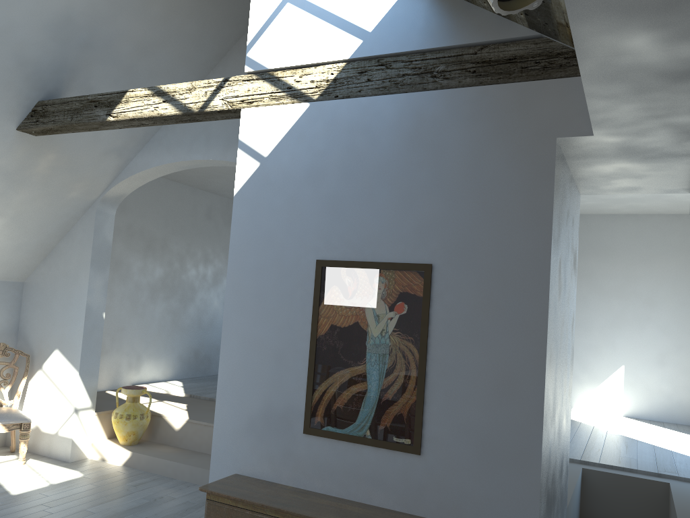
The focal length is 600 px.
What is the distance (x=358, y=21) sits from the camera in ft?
12.2

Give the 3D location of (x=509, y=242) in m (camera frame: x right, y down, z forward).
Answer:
(0.87, -0.09, 3.17)

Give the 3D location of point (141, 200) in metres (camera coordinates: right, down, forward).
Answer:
(-2.82, -0.81, 8.29)

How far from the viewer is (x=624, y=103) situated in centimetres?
256

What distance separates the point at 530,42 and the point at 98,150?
426 centimetres

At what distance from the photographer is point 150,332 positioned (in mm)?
8515

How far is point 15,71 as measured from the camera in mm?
4660

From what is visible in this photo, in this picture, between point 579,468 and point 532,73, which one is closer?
point 532,73

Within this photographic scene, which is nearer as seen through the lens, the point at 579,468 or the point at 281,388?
the point at 281,388

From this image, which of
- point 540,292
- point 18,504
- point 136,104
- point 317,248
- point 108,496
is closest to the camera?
point 540,292

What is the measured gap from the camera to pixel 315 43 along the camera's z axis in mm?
3829

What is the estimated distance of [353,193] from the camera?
360cm

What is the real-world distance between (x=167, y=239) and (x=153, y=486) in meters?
4.07

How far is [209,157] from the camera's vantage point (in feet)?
18.9

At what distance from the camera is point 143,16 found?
4931 millimetres

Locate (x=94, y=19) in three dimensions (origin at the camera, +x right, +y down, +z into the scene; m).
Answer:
(-1.97, -1.88, 4.70)

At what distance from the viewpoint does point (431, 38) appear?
3.48 metres

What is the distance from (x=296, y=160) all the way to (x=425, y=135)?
0.86 metres

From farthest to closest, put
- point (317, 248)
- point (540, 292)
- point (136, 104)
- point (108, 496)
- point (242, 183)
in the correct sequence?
point (108, 496) > point (136, 104) > point (242, 183) > point (317, 248) > point (540, 292)

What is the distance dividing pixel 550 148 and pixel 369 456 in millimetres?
1956

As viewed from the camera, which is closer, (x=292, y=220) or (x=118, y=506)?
(x=292, y=220)

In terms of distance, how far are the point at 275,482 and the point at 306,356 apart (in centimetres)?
79

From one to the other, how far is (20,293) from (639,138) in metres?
6.38
